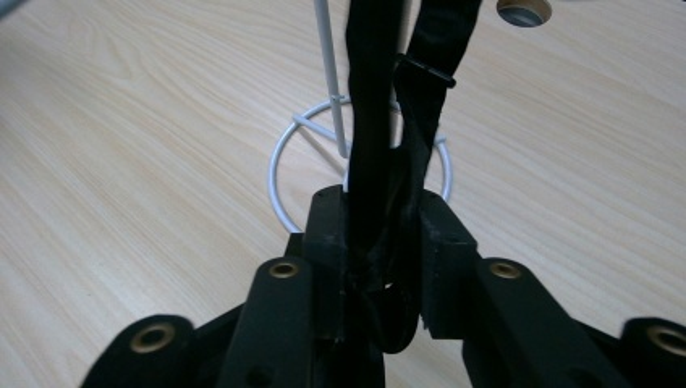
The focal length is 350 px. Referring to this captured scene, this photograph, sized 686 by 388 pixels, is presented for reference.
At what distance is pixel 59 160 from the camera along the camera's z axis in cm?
29.3

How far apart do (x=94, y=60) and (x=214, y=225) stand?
225mm

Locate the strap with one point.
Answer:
(372, 97)

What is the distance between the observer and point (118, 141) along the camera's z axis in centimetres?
29.6

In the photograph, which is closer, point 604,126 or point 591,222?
point 591,222

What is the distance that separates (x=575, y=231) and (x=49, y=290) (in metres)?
0.37

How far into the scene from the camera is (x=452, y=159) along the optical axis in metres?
0.27

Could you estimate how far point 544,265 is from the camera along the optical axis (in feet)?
0.76

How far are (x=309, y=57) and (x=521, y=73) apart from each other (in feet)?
0.60

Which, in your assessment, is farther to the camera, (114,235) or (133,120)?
(133,120)

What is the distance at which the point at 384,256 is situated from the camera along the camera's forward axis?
0.09 metres

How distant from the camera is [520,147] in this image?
0.874 feet

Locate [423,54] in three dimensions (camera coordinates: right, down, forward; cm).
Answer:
(1.8, -3.1, 7.8)

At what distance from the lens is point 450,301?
7.7cm

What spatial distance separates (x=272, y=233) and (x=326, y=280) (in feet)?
0.60

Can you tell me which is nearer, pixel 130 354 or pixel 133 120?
pixel 130 354

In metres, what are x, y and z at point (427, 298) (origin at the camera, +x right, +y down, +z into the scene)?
(0.020, 0.024, 0.080)

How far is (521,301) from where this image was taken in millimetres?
62
